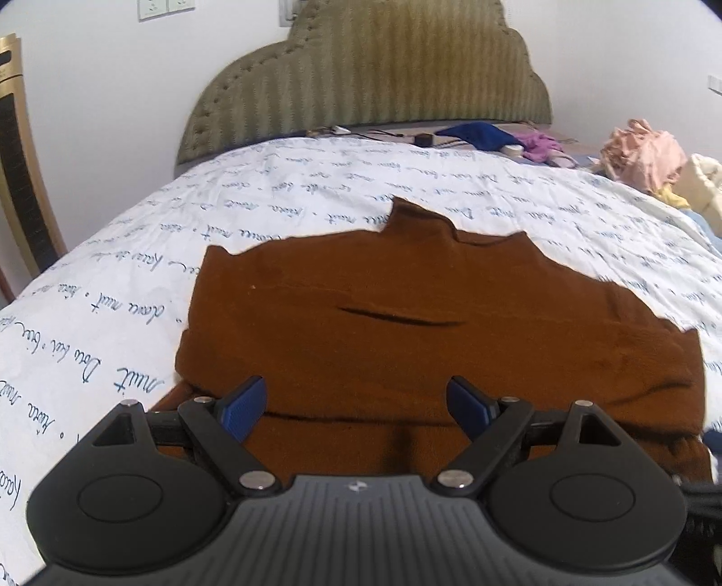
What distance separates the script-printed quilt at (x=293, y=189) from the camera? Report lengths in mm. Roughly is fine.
Around 438 mm
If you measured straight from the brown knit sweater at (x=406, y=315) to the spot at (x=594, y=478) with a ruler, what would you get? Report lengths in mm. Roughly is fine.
Around 191 mm
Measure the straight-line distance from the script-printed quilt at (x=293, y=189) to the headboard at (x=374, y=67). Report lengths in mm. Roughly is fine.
Around 878 mm
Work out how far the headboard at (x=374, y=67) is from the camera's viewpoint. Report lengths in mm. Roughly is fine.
Around 988 mm
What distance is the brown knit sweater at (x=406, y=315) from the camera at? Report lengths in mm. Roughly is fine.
Around 239 mm
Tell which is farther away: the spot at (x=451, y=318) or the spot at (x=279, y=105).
The spot at (x=279, y=105)
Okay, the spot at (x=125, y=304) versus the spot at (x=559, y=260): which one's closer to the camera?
The spot at (x=125, y=304)
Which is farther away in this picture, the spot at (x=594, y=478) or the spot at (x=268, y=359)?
The spot at (x=268, y=359)
